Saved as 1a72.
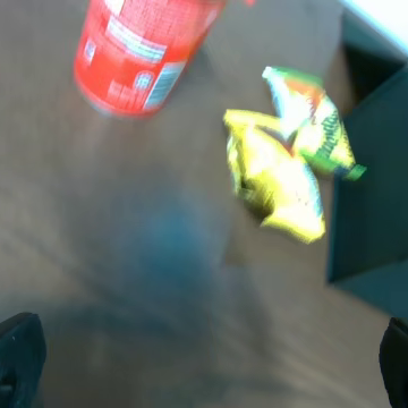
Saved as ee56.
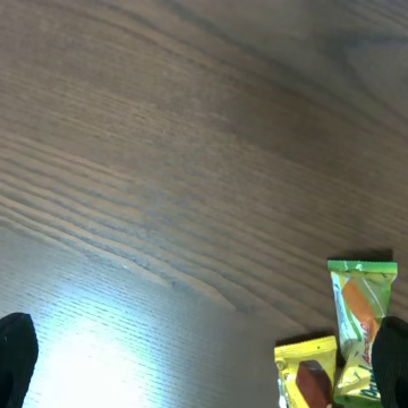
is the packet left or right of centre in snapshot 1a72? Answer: right
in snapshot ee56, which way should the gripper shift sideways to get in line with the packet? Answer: right
